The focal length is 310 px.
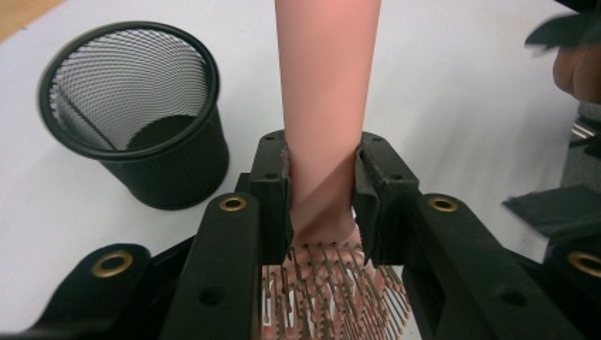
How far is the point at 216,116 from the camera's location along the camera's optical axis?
187 mm

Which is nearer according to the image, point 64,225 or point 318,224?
point 318,224

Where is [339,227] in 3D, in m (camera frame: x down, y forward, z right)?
(0.019, 0.102, 0.013)

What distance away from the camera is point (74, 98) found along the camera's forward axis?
0.174m

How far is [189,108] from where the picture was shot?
24.7 centimetres

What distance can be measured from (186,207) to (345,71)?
19.4 centimetres

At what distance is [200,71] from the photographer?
0.625 ft

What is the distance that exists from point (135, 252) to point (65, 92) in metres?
0.151

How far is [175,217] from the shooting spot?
0.234 m

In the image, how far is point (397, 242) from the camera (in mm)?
82

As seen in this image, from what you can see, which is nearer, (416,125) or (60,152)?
(60,152)

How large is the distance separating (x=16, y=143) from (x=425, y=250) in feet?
1.021

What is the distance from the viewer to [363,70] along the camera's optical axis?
80 millimetres

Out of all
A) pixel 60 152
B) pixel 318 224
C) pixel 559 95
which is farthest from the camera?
pixel 559 95

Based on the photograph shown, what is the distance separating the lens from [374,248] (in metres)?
0.083

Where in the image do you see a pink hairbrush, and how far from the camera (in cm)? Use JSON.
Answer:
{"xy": [326, 106], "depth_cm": 8.1}

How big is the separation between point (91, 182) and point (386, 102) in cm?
26.4

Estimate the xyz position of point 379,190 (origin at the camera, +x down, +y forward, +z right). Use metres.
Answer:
(0.005, 0.080, 0.020)
